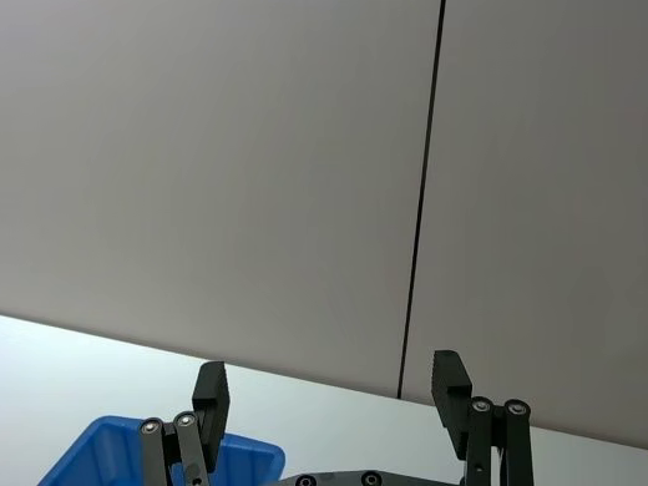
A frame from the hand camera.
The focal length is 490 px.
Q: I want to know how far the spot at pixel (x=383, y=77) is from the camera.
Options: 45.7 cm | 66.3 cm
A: 45.7 cm
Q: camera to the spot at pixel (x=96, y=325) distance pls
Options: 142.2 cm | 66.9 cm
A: 66.9 cm
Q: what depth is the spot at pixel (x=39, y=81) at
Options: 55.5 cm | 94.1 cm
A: 55.5 cm
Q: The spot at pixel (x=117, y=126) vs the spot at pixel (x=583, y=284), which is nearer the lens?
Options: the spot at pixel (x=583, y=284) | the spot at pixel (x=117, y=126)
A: the spot at pixel (x=583, y=284)
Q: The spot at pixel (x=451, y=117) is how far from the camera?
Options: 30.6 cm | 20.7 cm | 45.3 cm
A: 45.3 cm
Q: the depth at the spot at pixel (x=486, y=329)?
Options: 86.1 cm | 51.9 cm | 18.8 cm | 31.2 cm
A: 51.9 cm
